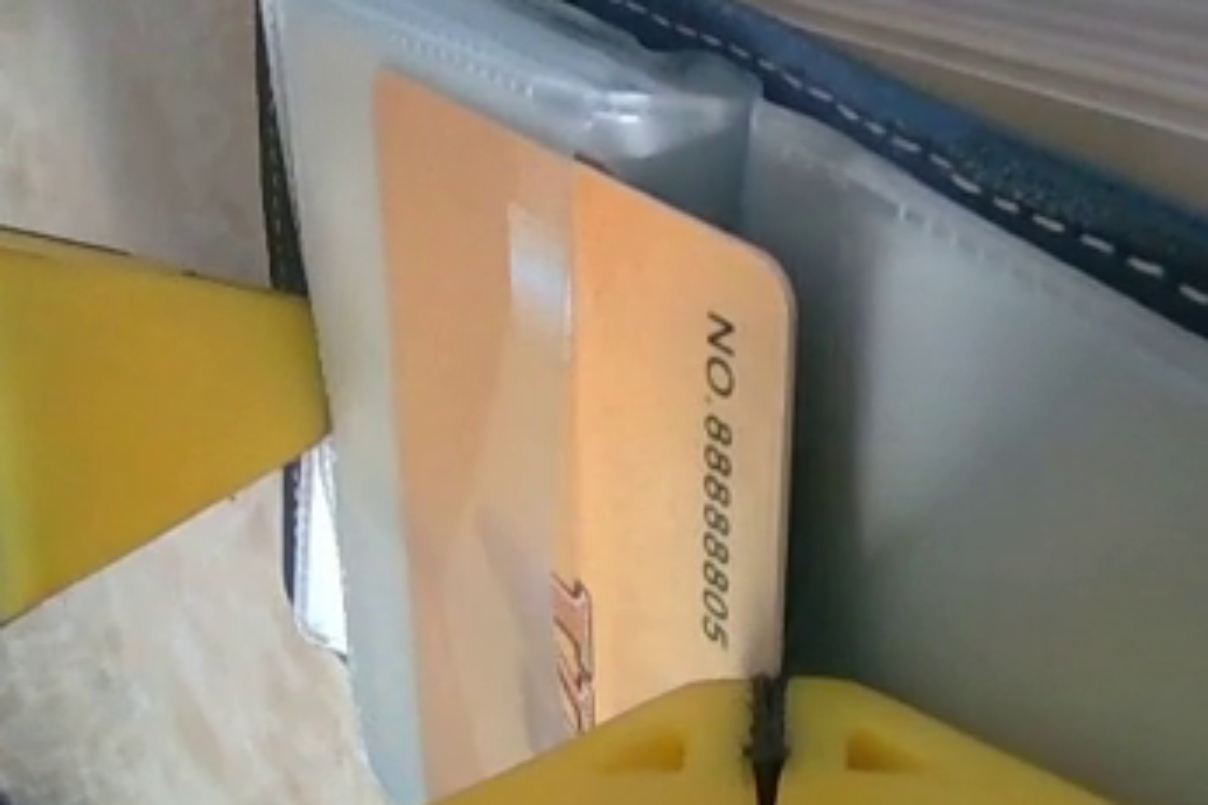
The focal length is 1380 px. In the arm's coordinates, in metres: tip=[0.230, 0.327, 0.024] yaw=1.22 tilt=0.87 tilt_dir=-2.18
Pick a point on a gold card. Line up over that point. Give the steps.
Gold card: at (589, 341)
Going straight down, the gripper lands at: (880, 697)
Error right in the image ≈ -0.022 m
Error up in the image ≈ 0.024 m
Image right, in the arm's axes = (cos(yaw), sin(yaw)) = (cos(1.22), sin(1.22)) = (0.344, 0.939)
Image up, in the arm's axes = (-sin(yaw), cos(yaw)) = (-0.939, 0.344)
Move = error right × image right + error up × image up = -0.022 × (0.344, 0.939) + 0.024 × (-0.939, 0.344) = (-0.030, -0.012) m
New position = tip + move = (0.230, 0.327) + (-0.030, -0.012) = (0.200, 0.315) m
Length of the move = √((-0.030)² + (-0.012)²) = 0.032 m
Lined up before the move (within 0.02 m)? 0.032 ≥ 0.02, so no
